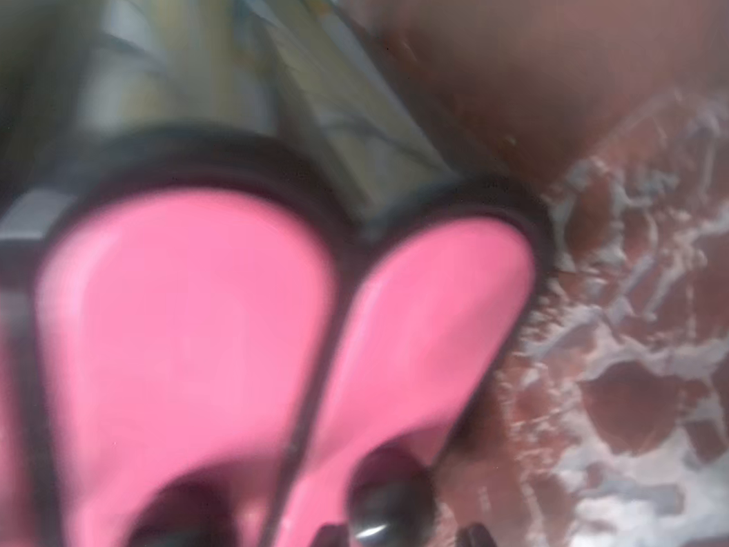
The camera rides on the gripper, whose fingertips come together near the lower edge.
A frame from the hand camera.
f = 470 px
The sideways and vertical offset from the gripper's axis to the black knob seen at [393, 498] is 0.2 centimetres left and 2.9 centimetres down.
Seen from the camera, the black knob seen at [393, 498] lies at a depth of 13.9 centimetres.
